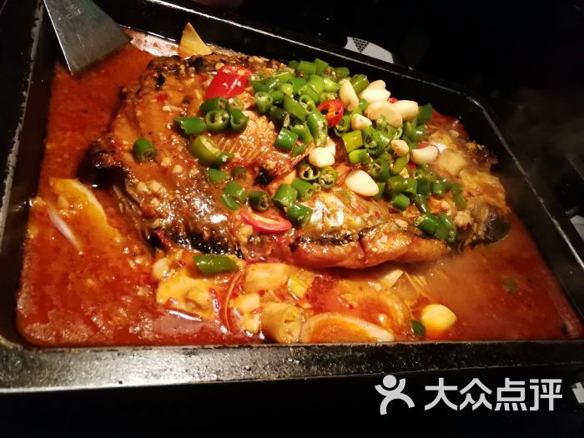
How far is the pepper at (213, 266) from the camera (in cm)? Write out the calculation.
Edges: (194, 264), (238, 264)
Physical size: about 2.3 cm
Size in the image = 238 - 194 = 44 px
Focal length: about 460 px
Distance = focal length * physical size / size in the image = 460 * 2.3 / 44 = 24.0 cm
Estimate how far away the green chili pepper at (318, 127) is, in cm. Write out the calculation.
Edges: (312, 110), (324, 143)
Physical size: about 2.4 cm
Size in the image = sqrt((324 - 312)^2 + (143 - 110)^2) = 35 px
Distance = focal length * physical size / size in the image = 460 * 2.4 / 35 = 31.5 cm
